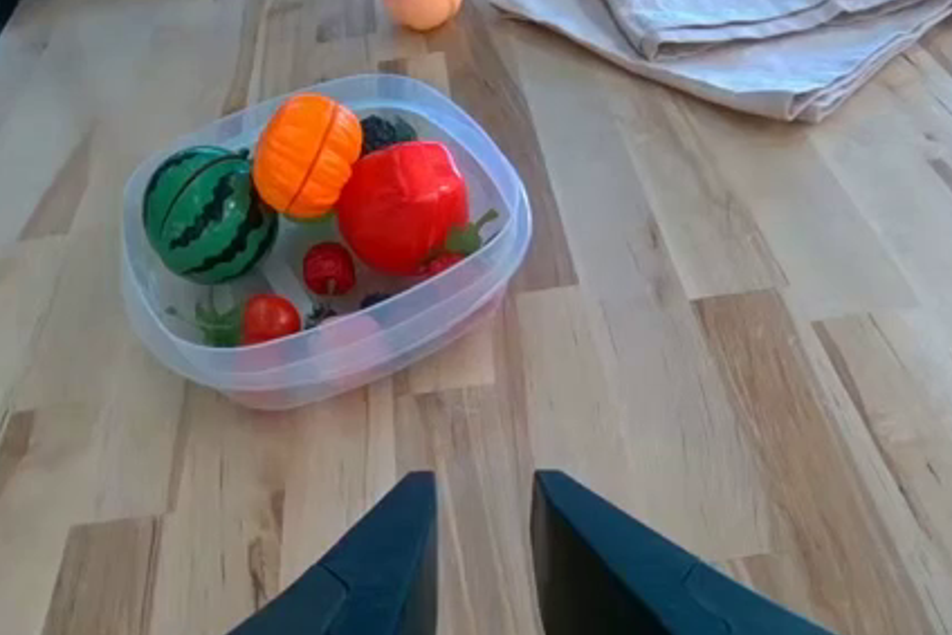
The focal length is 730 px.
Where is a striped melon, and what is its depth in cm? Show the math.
Pixel: (207, 214)
Edges: (179, 154), (234, 276)
Span in the image = √((234 - 179)² + (276 - 154)²) = 134 px
Real span ≈ 5.7 cm
Depth = focal length × real span / span in the image = 730 × 5.7 / 134 = 31.1 cm
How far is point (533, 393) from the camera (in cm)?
28.9
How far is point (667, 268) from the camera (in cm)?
32.3
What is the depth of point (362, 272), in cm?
33.0
